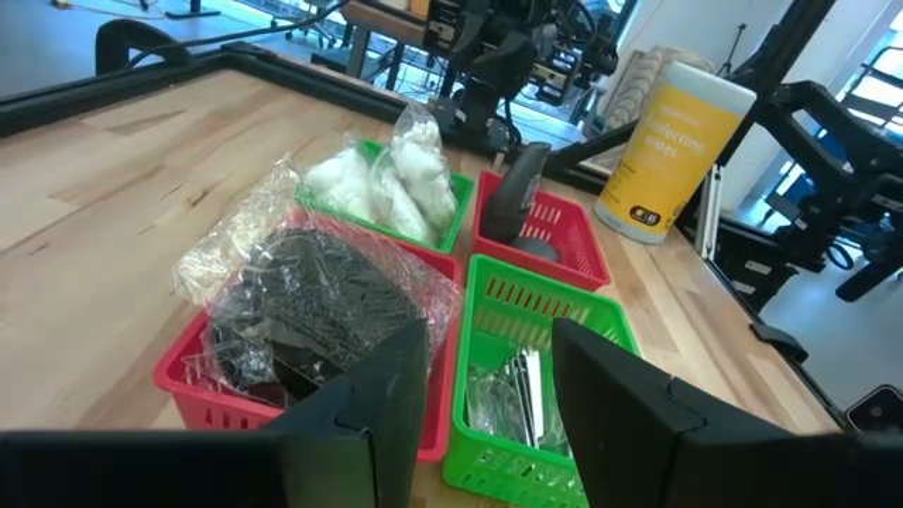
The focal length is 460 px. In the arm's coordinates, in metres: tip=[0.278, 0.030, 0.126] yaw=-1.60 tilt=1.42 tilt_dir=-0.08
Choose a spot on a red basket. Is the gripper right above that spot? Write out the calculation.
Red basket: pixel (556, 223)
Going straight down, the gripper lands: below the image
Gap right in the image ~ 0.131 m
Gap up in the image ~ 0.350 m
Image right, in the arm's axes = (cos(yaw), sin(yaw)) = (cos(-1.60), sin(-1.60)) = (-0.029, -1.000)
Image up, in the arm's axes = (-sin(yaw), cos(yaw)) = (1.000, -0.029)
Move = gap right * image right + gap up * image up = 0.131 * (-0.029, -1.000) + 0.350 * (1.000, -0.029) = (0.346, -0.141) m
New position = tip + move = (0.278, 0.030) + (0.346, -0.141) = (0.624, -0.111) m
Distance to move = sqrt(0.346**2 + (-0.141)**2) = 0.374 m
Lined up (within 0.02 m)? 0.374 >= 0.02, so no
